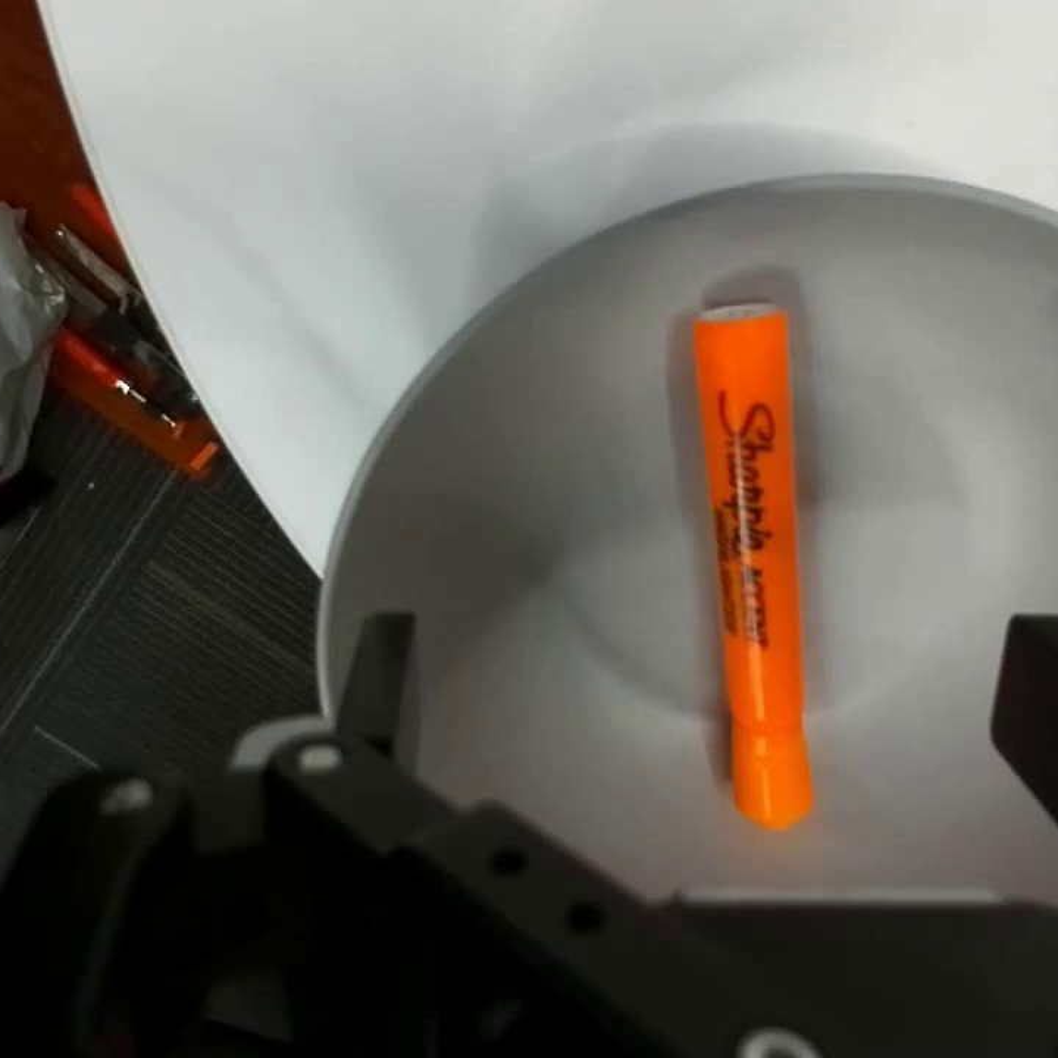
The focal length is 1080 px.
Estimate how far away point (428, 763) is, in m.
0.215
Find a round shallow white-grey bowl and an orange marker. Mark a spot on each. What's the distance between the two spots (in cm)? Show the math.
Round shallow white-grey bowl: pixel (1045, 453), depth ≈ 22.5 cm
Orange marker: pixel (738, 332), depth ≈ 20.7 cm
Gap across the image ≈ 7.1 cm
Depth gap = 22.5 - 20.7 = 1.8 cm
Straight-line distance = sqrt(gap across the image^2 + depth gap^2) = sqrt(7.1^2 + 1.8^2) = 7.3 cm
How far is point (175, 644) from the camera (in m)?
1.086
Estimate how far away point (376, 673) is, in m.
0.135
